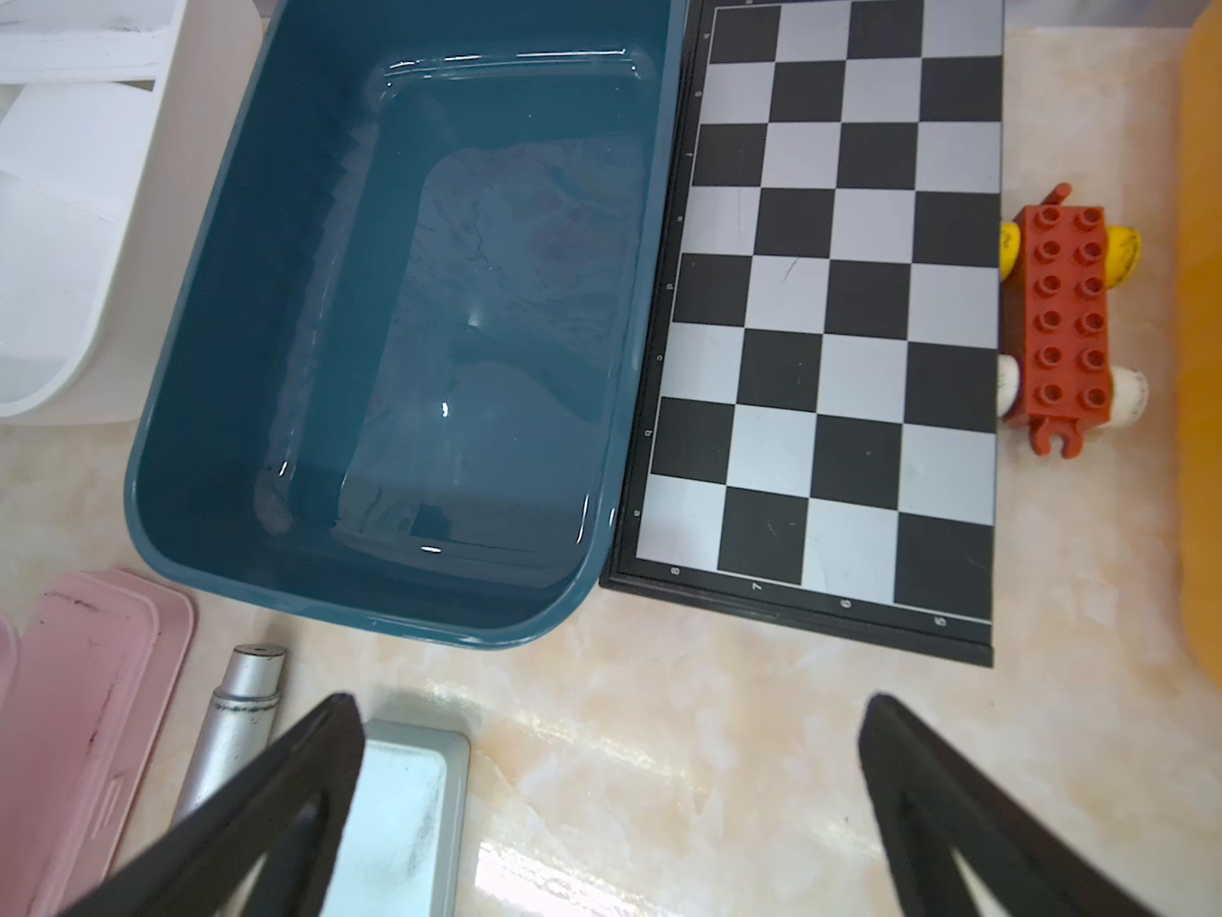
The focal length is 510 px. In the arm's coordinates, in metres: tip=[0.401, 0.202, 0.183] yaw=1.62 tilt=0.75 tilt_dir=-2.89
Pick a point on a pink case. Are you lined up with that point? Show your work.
Pink case: pixel (107, 638)
Going straight down, the gripper lands at: (677, 646)
Error right in the image ~ -0.313 m
Error up in the image ~ -0.002 m
Image right, in the arm's axes = (cos(yaw), sin(yaw)) = (cos(1.62), sin(1.62)) = (-0.049, 0.999)
Image up, in the arm's axes = (-sin(yaw), cos(yaw)) = (-0.999, -0.049)
Move = error right * image right + error up * image up = -0.313 * (-0.049, 0.999) + (-0.002) * (-0.999, -0.049) = (0.017, -0.313) m
Goal = tip + move = (0.401, 0.202) + (0.017, -0.313) = (0.418, -0.111) m
Length of the move = sqrt(0.017**2 + (-0.313)**2) = 0.313 m
Lined up (within 0.02 m)? 0.313 >= 0.02, so no
